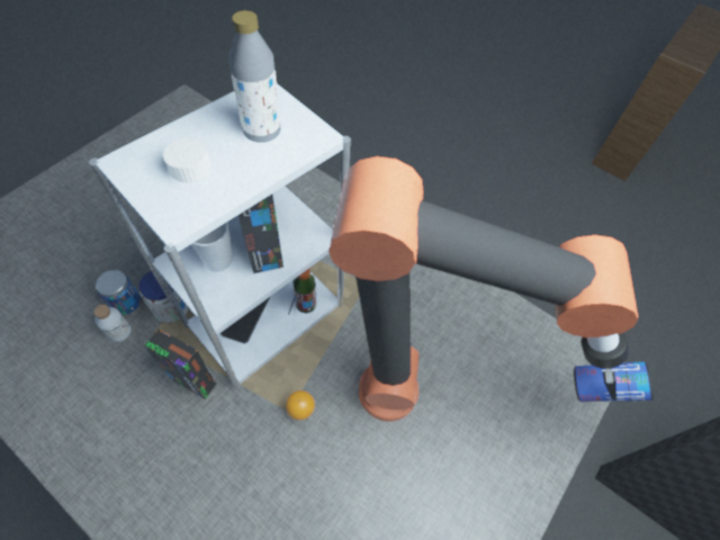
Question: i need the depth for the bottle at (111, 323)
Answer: Roughly 108.4 cm from the viewpoint.

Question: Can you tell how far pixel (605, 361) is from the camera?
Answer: It's 77.9 cm away.

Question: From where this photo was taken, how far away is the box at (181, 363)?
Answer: Its depth is about 92.1 cm.

